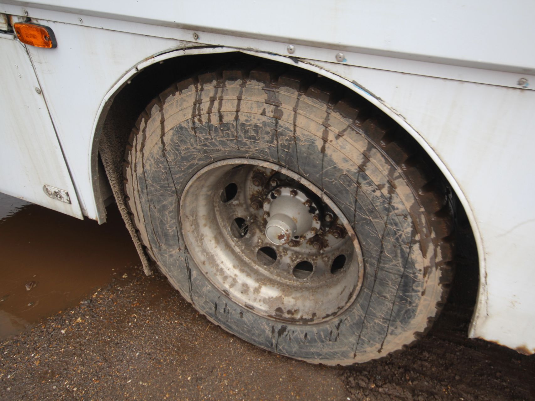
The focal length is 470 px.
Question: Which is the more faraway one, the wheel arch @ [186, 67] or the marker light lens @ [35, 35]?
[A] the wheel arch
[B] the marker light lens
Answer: A

